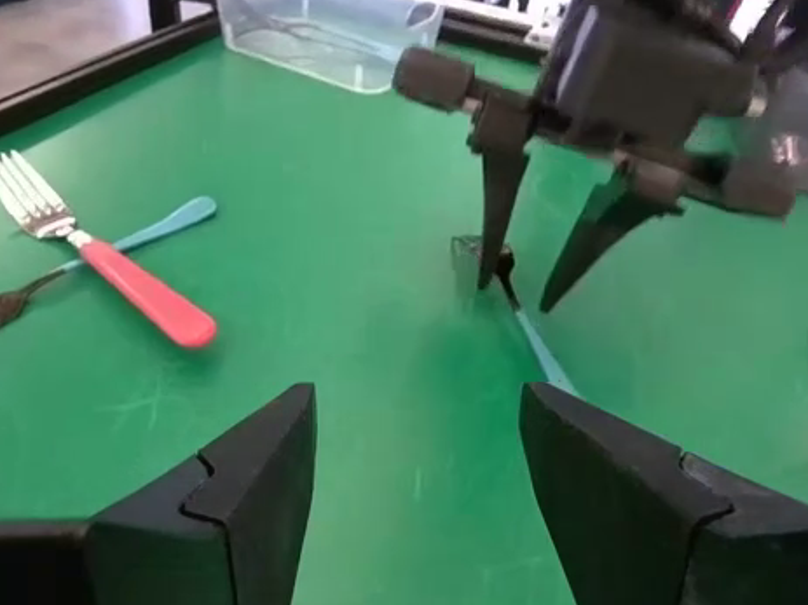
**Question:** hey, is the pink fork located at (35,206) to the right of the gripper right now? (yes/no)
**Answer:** no

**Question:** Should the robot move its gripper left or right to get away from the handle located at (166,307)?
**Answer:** right

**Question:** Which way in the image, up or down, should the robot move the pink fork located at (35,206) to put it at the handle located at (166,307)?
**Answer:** down

